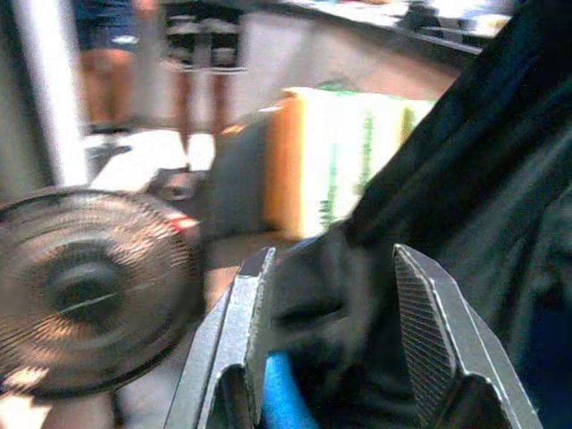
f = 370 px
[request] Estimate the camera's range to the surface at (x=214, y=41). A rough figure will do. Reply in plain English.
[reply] The distance from the camera to the surface at (x=214, y=41) is 119 centimetres.
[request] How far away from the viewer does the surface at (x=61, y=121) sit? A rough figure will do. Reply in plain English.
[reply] Relative to the camera, the surface at (x=61, y=121) sits at a depth of 94 centimetres.
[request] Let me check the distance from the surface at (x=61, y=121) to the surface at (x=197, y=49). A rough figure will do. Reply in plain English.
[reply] The real-world distance between the surface at (x=61, y=121) and the surface at (x=197, y=49) is approximately 49 centimetres.
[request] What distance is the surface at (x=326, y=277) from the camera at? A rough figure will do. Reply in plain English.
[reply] The surface at (x=326, y=277) lies at roughly 26 centimetres from the camera.
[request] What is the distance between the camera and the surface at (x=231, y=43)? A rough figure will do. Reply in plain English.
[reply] Measured from the camera, the surface at (x=231, y=43) is 121 centimetres away.
